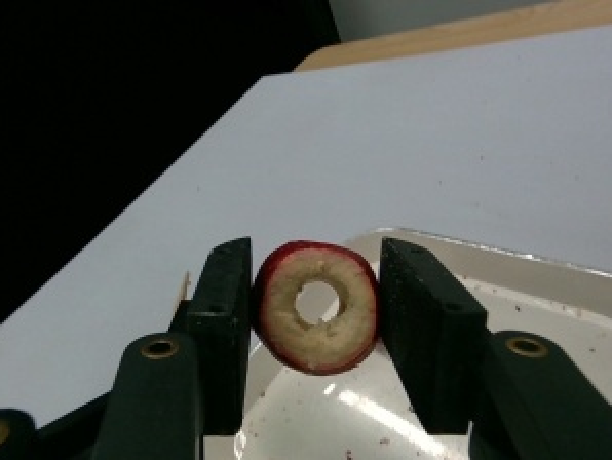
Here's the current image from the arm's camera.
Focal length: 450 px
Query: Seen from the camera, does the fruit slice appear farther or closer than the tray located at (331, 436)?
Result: closer
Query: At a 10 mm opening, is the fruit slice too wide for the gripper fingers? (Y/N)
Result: Y
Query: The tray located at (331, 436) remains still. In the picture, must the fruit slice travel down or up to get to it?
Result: down
